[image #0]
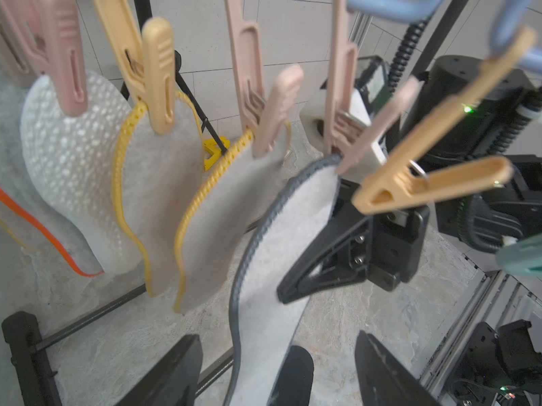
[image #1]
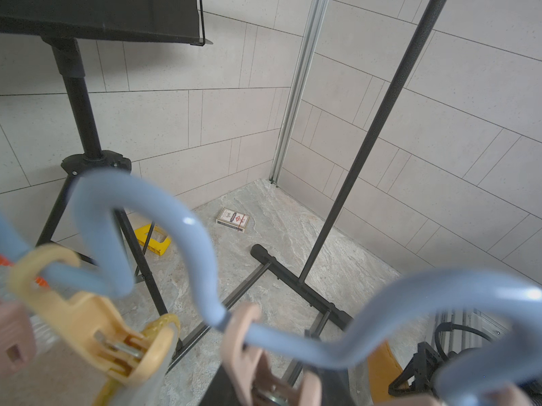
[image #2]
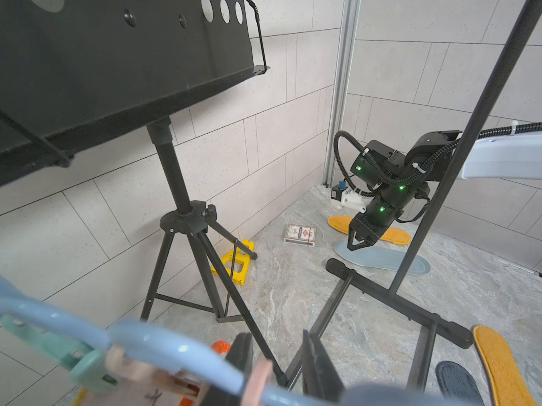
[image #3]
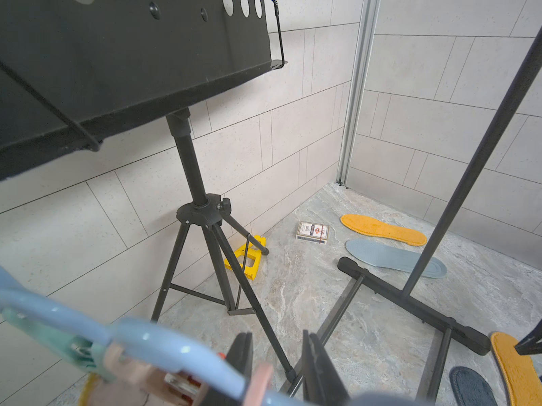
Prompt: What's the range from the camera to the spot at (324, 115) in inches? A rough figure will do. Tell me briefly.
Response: Somewhere near 27in.

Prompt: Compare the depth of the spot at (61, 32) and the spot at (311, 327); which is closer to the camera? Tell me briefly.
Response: The spot at (61, 32), I think.

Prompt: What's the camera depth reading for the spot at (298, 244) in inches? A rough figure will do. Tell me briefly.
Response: Estimated at 25in.

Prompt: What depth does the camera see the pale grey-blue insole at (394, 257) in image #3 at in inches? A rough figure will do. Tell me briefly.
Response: Depth: 23in.

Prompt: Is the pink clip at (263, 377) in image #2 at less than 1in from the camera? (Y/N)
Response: N.

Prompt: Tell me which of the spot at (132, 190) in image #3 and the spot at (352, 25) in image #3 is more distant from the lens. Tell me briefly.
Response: The spot at (352, 25) in image #3, by depth.

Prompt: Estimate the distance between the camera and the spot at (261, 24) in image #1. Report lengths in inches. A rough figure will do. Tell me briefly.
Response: Close to 23in.

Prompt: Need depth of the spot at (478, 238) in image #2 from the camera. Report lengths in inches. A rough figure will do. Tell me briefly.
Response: Maybe 27in.

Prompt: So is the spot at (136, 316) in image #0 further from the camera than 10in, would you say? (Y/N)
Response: Y.

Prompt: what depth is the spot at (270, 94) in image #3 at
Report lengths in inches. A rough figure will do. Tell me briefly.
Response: About 20in from the camera.

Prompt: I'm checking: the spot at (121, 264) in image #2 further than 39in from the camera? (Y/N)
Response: N.

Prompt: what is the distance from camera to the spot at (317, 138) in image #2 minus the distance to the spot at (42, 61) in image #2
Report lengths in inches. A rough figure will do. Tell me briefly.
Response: 26in more distance.

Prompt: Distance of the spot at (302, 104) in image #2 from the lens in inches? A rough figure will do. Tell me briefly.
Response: Depth: 26in.

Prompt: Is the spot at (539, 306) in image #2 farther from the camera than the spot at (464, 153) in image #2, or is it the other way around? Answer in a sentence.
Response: The spot at (539, 306) in image #2 is more distant.

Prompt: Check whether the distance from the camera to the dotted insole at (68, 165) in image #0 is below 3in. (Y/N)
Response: N.

